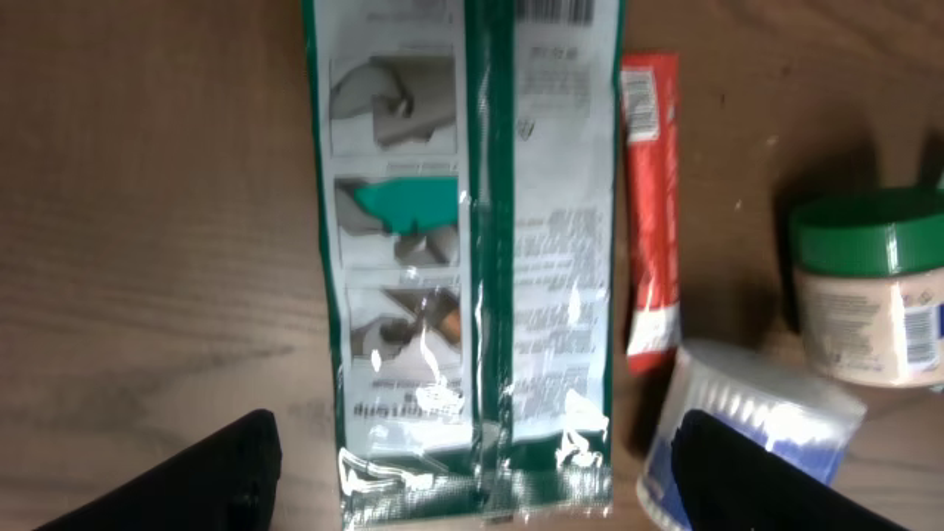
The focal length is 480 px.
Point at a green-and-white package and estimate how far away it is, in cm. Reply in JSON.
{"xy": [463, 87], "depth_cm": 19.5}
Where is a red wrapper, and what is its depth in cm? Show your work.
Pixel: (651, 68)
Opposite edges: (648, 53), (652, 367)
Span in the image = sqrt((652 - 648)^2 + (367 - 53)^2) = 314 px
True span: about 15.6 cm
Depth = focal length * true span / span in the image = 480 * 15.6 / 314 = 23.8 cm
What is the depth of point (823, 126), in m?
0.253
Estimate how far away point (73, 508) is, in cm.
21.8
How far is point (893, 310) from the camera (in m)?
0.210
